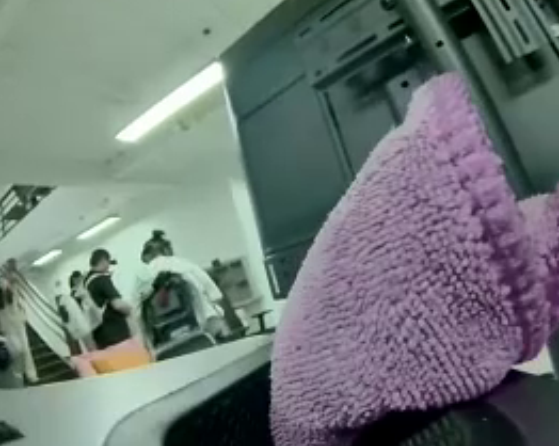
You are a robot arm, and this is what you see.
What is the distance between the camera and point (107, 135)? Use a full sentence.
Seen from the camera, point (107, 135) lies at a depth of 323 cm.
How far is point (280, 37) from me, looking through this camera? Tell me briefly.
The camera sees point (280, 37) at a depth of 69 cm.
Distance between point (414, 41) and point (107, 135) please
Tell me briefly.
The estimated distance from point (107, 135) to point (414, 41) is 353 cm.
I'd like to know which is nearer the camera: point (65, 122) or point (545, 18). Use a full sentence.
In the comparison between point (65, 122) and point (545, 18), the closer to the camera is point (545, 18).
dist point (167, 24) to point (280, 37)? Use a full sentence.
The segment joining point (167, 24) and point (280, 37) has a length of 184 cm.
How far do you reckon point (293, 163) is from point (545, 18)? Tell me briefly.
Going straight from point (293, 163) to point (545, 18) covers 52 cm.
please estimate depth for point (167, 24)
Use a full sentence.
The distance between the camera and point (167, 24) comes out to 203 cm.
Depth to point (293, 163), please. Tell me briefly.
From the lens, point (293, 163) is about 67 cm away.
